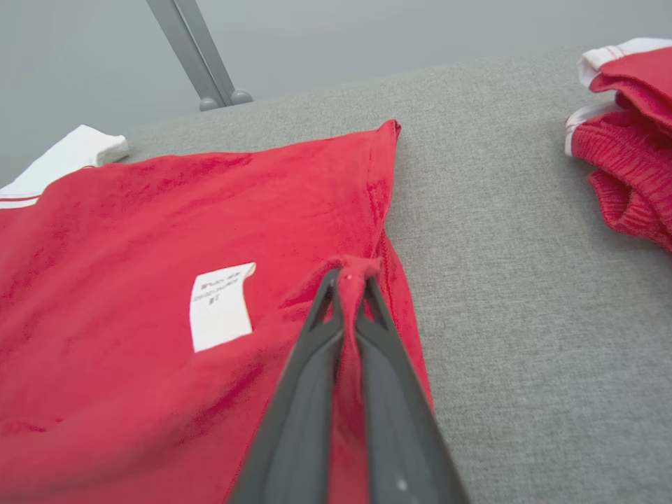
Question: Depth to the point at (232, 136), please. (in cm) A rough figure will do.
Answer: 31

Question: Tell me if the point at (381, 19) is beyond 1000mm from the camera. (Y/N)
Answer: N

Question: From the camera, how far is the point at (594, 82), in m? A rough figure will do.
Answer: 0.19

